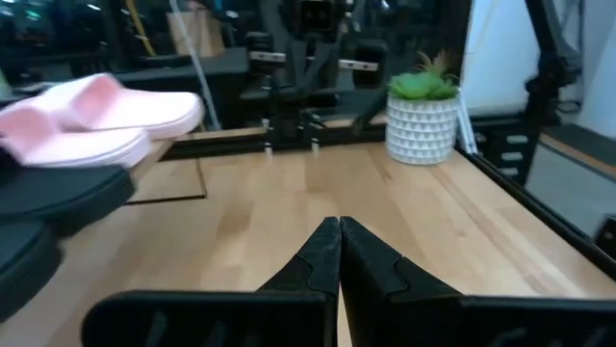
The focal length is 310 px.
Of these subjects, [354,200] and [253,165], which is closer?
[354,200]

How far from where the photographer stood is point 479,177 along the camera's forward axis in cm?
55.4

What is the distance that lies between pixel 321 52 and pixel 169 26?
929 millimetres

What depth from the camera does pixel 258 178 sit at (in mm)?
608

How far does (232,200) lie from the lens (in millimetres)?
541

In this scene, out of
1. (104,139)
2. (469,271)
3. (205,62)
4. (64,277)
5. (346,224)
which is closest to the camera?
(346,224)

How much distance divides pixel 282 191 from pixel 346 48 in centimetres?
26.5

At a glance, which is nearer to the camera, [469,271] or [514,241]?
[469,271]

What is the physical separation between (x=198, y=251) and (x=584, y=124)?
3.200 m

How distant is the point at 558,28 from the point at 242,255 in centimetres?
77.8

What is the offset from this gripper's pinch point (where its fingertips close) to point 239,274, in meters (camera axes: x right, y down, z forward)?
(-0.099, 0.101, 0.276)

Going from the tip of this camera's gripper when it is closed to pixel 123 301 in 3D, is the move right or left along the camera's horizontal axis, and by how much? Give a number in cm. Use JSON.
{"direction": "left", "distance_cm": 3.1}

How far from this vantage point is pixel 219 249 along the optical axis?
1.414ft

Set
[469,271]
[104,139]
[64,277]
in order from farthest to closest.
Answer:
[64,277], [469,271], [104,139]

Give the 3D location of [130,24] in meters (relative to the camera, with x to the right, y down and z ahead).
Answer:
(-0.585, -0.493, 1.002)

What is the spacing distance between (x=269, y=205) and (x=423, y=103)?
32.2 centimetres

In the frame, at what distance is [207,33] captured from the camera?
1.144 metres

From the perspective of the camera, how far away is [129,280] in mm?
389

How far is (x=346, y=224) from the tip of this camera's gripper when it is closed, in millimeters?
12

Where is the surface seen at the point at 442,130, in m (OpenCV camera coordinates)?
(0.239, -0.084, 0.567)

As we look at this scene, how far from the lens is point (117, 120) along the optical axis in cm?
38.7

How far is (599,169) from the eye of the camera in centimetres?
192.8

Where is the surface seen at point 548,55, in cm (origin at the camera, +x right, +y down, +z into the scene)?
(50.9, -26.0, 66.3)

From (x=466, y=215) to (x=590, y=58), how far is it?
295.9cm

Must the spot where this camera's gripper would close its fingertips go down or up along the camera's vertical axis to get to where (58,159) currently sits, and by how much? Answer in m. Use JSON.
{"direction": "up", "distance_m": 0.035}

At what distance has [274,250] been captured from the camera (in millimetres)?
422

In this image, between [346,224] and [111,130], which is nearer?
[346,224]
